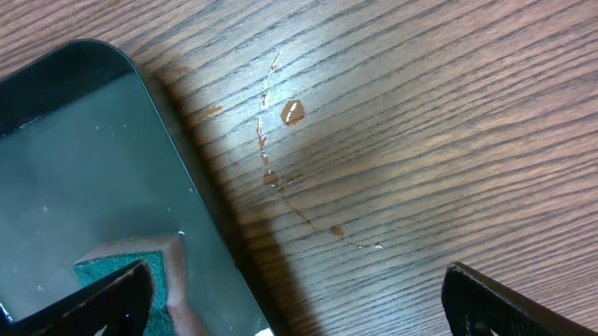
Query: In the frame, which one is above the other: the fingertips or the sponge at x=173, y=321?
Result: In the frame, the fingertips are above the sponge at x=173, y=321.
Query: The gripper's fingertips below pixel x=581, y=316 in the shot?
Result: No.
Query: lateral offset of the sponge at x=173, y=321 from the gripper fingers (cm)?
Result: Should be 7.9 cm left.
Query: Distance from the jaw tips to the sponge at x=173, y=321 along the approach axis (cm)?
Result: Something like 6.1 cm.
